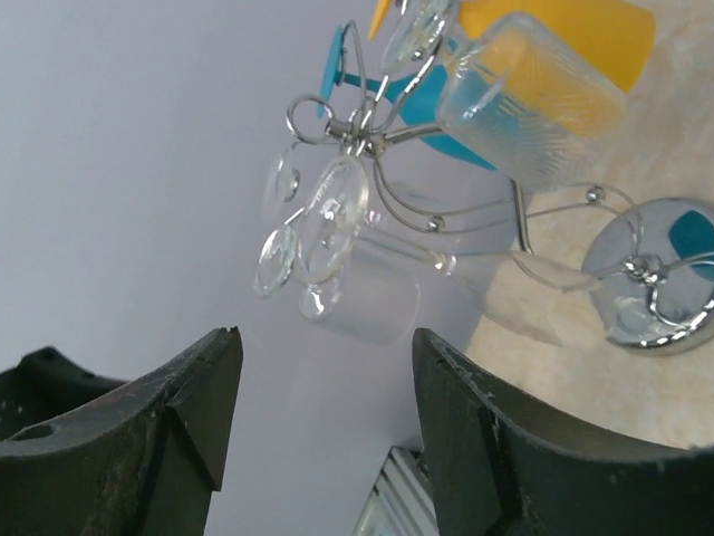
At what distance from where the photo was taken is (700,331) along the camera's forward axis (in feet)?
1.30

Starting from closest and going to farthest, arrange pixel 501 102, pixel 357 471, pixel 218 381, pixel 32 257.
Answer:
1. pixel 218 381
2. pixel 501 102
3. pixel 32 257
4. pixel 357 471

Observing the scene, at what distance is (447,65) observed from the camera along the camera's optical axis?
0.24m

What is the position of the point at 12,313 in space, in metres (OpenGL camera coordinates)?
(-0.395, -0.052, -0.530)

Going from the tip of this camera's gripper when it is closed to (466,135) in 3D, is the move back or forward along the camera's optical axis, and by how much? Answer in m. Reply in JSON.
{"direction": "forward", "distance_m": 0.109}

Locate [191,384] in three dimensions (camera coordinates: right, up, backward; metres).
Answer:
(-0.034, -0.024, -0.096)

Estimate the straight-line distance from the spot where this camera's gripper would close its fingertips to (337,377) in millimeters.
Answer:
554

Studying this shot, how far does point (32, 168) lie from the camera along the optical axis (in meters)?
0.50

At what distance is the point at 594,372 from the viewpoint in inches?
18.97

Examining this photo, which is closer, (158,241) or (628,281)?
(628,281)

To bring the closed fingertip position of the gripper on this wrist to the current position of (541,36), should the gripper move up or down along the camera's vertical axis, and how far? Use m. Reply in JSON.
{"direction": "up", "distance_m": 0.135}

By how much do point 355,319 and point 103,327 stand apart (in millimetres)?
366

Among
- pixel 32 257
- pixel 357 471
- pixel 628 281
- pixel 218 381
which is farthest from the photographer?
pixel 357 471

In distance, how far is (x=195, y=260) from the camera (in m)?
0.58

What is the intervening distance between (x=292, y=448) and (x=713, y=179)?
1.924ft

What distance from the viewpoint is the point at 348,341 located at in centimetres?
67.7

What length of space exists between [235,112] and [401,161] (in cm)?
22.1

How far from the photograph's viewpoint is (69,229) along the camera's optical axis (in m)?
0.53

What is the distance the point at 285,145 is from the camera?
58.7 cm

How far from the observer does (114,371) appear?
1.909ft

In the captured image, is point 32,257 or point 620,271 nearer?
point 620,271

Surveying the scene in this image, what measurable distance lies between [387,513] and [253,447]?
0.22m

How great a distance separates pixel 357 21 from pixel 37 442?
0.61 metres

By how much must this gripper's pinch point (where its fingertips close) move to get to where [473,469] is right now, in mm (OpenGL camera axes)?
(31, -14, 63)

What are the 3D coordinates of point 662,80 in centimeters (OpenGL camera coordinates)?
(32.1, 19.7, -52.0)

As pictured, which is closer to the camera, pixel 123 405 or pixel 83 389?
pixel 123 405

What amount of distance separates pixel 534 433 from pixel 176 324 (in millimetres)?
582
